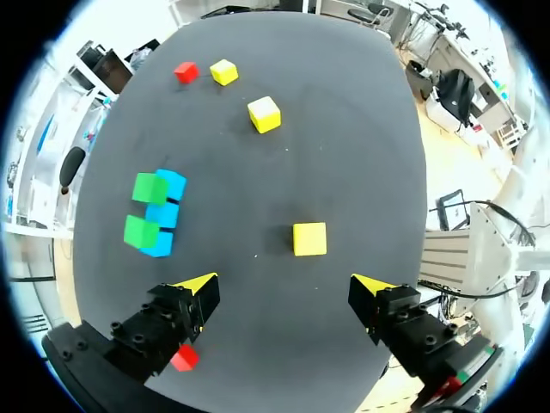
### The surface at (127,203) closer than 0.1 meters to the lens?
no

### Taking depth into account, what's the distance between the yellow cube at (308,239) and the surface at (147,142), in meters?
0.29

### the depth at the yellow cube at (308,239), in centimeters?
17

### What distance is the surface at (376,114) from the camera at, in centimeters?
22

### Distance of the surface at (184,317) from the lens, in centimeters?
6

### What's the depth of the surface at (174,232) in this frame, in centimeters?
20

